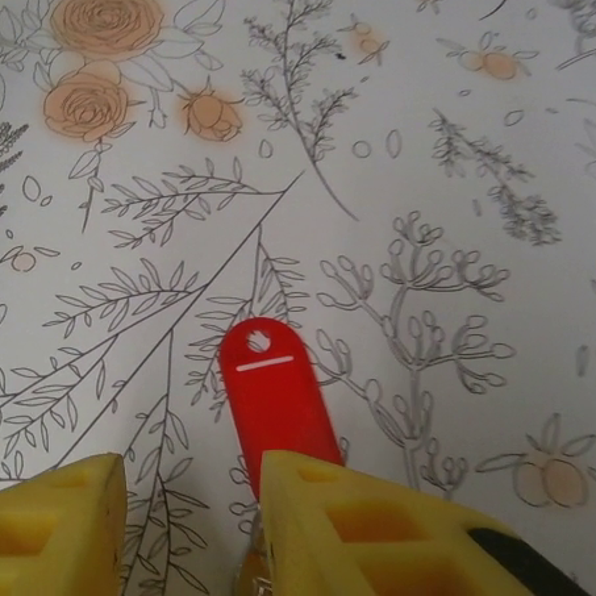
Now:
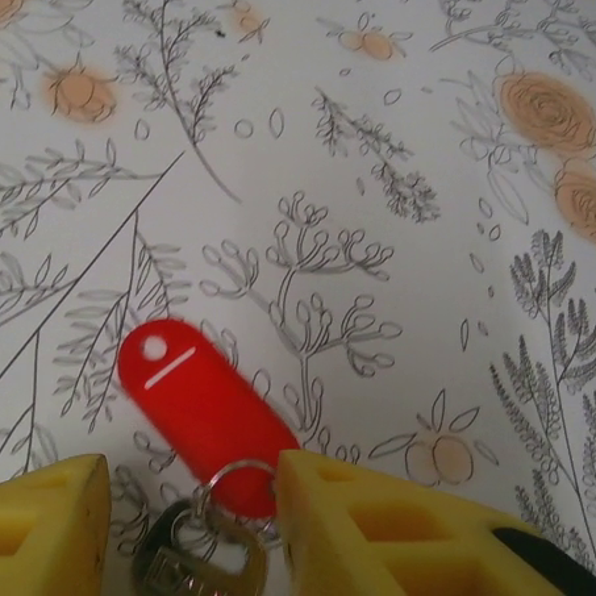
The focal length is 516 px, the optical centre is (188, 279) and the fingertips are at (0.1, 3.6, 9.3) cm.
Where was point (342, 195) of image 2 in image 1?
[458, 216]
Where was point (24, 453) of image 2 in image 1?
[159, 435]
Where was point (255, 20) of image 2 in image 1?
[375, 42]
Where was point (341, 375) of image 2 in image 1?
[451, 390]
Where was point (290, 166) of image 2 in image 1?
[406, 186]
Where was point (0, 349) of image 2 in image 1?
[140, 342]
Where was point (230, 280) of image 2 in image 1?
[346, 293]
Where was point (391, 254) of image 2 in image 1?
[506, 276]
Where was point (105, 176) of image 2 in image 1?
[232, 192]
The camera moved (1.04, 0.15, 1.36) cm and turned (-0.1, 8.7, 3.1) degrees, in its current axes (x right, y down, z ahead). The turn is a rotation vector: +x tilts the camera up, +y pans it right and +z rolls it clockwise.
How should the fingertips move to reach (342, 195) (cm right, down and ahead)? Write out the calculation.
Match in image 1: (458, 216)
Lens distortion: small, but the point shifts too little to triangulate reliably
Estimated depth ≈ 14.7 cm
Right of the camera = (x − centre x) × depth ÷ focal length = (342 − 188) × 14.7 ÷ 516 = 4.4 cm
Down from the camera = (y − centre y) × depth ÷ focal length = (195 − 279) × 14.7 ÷ 516 = -2.4 cm
From the fingertips = (right, down, depth) − fingertips = (4.4, -2.4, 14.7) − (0.1, 3.6, 9.3) = (4.3, -6.0, 5.4) cm
Would the fingertips close on that exact spot? no
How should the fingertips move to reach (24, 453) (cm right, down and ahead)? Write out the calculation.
Match in image 1: (159, 435)
Lens distortion: small
With the camera's turn undone = (159, 435) rotated by (0.1, -8.7, -3.1) degrees = (88, 441)
Disparity in x = 88 − 24 = 64 px
Pixels from centre = 88 − 188 = -100 px
Depth = (focal length × move right − pixels from centre × move ahead) ÷ disparity = (516 × 1.04 − (-100) × 1.36) ÷ 64 = (536.64 − (-136)) ÷ 64 = 672.64 ÷ 64 = 10.5 cm
Right of the camera = (x − centre x) × depth ÷ focal length = (24 − 188) × 10.5 ÷ 516 = -3.3 cm
Down from the camera = (y − centre y) × depth ÷ focal length = (453 − 279) × 10.5 ÷ 516 = 3.5 cm
From the fingertips = (right, down, depth) − fingertips = (-3.3, 3.5, 10.5) − (0.1, 3.6, 9.3) = (-3.4, -0.1, 1.2) cm
Would the fingertips close on that exact spot? maybe
